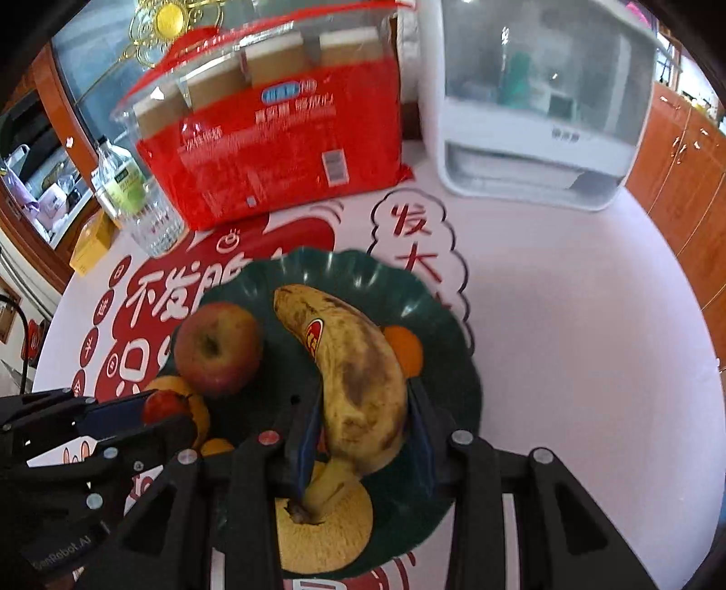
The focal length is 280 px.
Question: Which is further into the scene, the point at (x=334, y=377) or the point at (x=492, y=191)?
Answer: point at (x=492, y=191)

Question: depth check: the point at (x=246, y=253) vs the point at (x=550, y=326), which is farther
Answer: point at (x=246, y=253)

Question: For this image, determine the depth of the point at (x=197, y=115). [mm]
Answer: 173

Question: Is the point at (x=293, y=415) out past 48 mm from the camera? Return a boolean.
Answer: True

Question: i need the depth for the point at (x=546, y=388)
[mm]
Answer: 164

